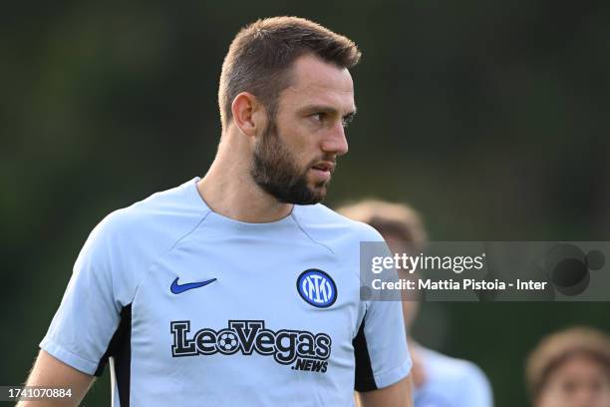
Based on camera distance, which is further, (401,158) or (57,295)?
(401,158)

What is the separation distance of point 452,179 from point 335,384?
26479 millimetres

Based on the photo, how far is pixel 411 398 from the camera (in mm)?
8234

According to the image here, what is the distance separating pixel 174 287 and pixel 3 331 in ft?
71.3

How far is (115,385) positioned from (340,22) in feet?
88.3

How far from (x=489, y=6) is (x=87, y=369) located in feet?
97.7

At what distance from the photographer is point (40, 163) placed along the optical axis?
3191 cm

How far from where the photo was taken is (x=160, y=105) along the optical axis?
34.4 m

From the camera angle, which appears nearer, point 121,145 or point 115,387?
point 115,387

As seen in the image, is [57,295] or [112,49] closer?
[57,295]

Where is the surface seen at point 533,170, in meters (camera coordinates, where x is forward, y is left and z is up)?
(35.03, -2.98, 0.44)

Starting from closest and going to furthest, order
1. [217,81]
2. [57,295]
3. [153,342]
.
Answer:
[153,342] → [57,295] → [217,81]

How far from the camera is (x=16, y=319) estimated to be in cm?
2948

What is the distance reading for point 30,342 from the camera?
1107 inches

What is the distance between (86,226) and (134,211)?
2229 centimetres

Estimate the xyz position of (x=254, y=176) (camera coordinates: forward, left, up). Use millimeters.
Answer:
(8016, 150, 82)

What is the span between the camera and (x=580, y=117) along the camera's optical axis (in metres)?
35.5

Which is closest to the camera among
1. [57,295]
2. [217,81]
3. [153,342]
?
[153,342]

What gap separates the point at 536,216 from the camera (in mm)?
33750

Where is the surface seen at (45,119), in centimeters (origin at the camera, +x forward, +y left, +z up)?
(3287, 318, 103)

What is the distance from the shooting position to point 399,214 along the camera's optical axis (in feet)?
39.5

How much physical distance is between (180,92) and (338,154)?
26.8 metres

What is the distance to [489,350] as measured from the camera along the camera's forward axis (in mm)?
27156
